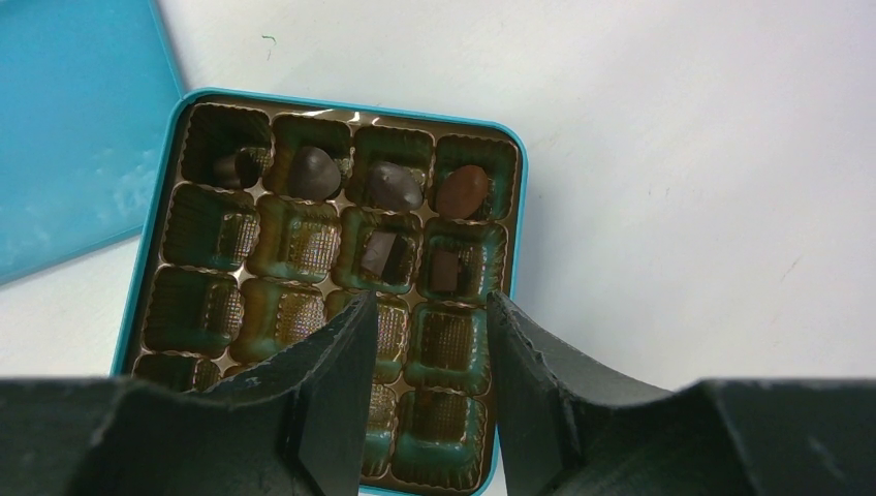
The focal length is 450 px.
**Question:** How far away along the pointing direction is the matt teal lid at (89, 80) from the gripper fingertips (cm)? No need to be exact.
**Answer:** 18 cm

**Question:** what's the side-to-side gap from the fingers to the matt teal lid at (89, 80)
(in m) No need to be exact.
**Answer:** left by 0.22 m

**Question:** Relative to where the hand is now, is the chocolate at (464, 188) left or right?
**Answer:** right

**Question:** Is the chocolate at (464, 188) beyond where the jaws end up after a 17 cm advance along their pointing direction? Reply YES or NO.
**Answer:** NO

